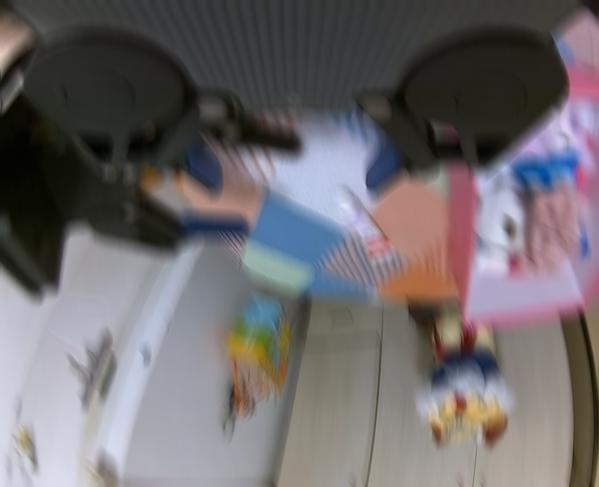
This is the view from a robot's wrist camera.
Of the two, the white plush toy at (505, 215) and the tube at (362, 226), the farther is the tube.
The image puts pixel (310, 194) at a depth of 13.2 inches.
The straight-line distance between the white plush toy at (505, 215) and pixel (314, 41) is 10.7 inches.
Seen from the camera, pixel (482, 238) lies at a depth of 10.2 inches.
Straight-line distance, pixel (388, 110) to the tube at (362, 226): 10.8 inches.
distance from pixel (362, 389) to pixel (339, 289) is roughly 23.5 inches
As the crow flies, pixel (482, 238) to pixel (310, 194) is 8.3 inches.
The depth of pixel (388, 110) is 2.3 inches.
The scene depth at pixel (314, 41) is 1.6 inches.
